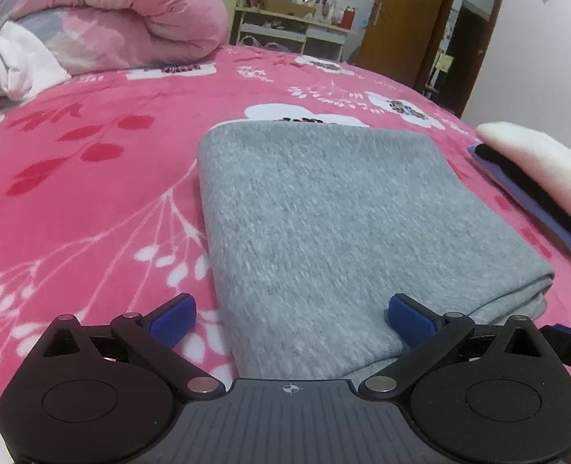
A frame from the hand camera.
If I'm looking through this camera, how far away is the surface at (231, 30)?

67in

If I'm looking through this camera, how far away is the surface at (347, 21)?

68in

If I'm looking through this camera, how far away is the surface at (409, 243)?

7in

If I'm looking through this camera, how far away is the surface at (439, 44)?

81in

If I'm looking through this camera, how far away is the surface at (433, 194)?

9in

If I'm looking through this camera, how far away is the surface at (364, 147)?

10in

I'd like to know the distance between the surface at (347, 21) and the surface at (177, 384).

91in

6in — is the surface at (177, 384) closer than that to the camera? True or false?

True

